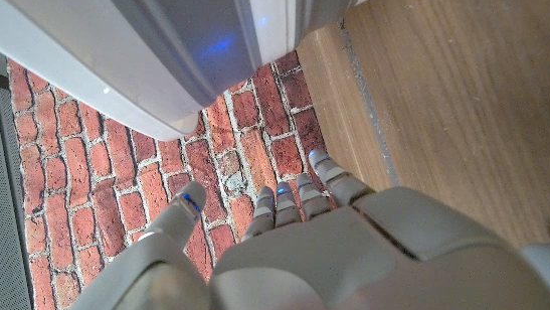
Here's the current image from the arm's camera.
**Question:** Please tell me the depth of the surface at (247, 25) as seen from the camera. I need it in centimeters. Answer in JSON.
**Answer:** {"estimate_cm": 13.4}

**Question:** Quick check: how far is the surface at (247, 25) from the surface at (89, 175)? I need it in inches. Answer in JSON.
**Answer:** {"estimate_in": 25.7}

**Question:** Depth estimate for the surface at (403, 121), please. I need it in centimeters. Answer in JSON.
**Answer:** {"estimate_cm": 21.7}

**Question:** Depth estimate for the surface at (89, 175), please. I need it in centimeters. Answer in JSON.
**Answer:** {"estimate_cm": 55.4}

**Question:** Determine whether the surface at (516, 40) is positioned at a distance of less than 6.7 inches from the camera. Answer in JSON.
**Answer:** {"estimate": true}

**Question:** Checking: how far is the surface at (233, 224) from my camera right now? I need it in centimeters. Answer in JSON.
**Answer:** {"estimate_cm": 53.1}

